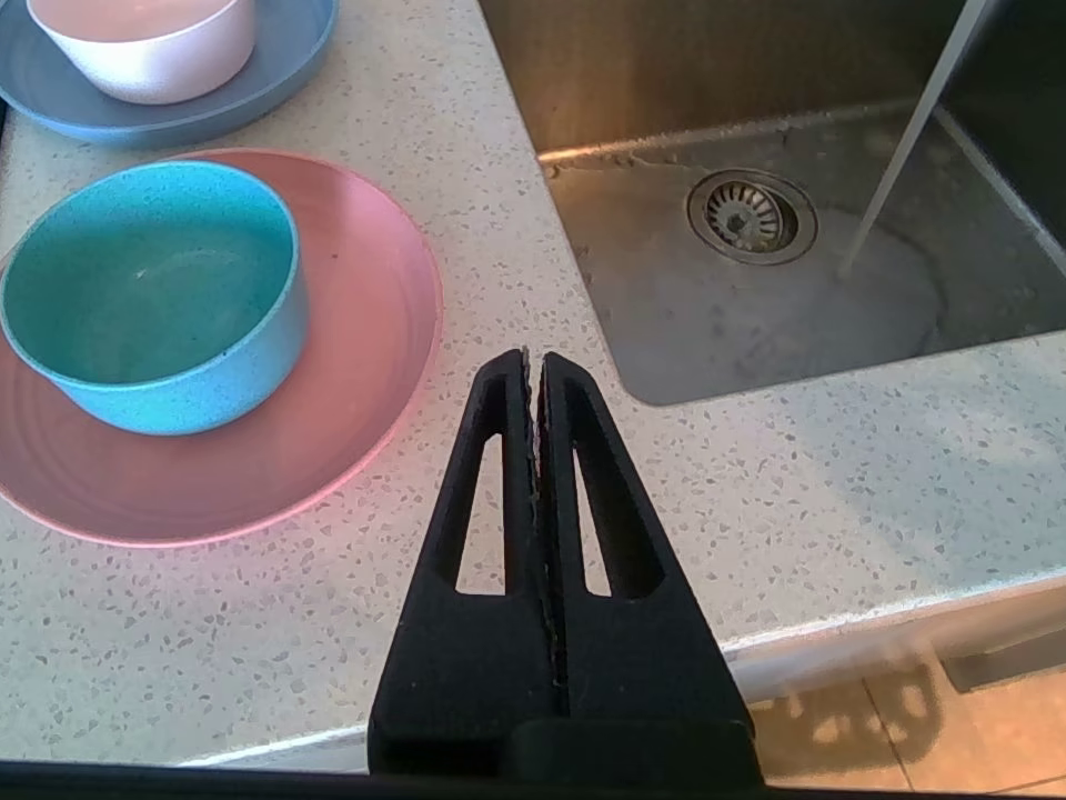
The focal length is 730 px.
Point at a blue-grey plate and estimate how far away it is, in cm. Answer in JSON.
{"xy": [40, 85], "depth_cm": 39.4}
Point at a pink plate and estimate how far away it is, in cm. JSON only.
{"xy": [120, 487], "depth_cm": 29.3}
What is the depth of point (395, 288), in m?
0.334
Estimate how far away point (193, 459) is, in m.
0.300
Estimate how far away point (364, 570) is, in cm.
27.7
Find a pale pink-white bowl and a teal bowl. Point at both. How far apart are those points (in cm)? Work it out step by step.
Pale pink-white bowl: at (159, 51), depth: about 36.8 cm
Teal bowl: at (154, 307), depth: about 32.6 cm
Gap in the image plane: about 13.8 cm
Depth gap = 36.8 - 32.6 = 4.2 cm
Straight-line distance = sqrt(gap in the image plane^2 + depth gap^2) = sqrt(13.8^2 + 4.2^2) = 14.4 cm
